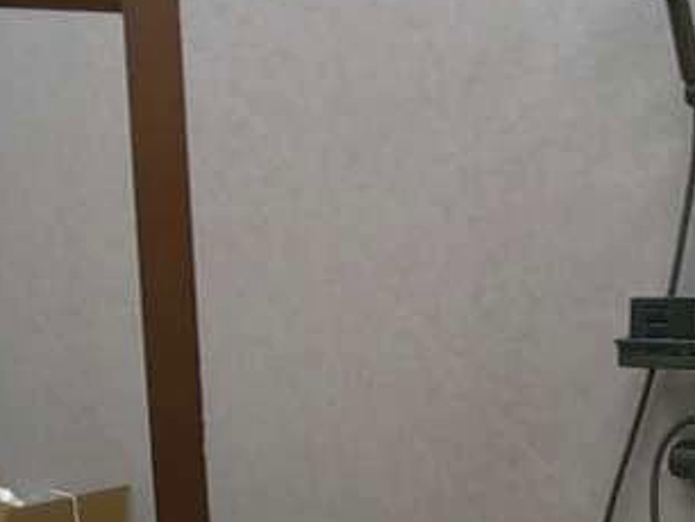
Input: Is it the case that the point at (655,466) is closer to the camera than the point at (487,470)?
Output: yes
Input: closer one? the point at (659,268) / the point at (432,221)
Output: the point at (659,268)
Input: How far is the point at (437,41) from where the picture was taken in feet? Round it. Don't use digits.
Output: five feet
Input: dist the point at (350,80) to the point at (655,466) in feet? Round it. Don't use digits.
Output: three feet
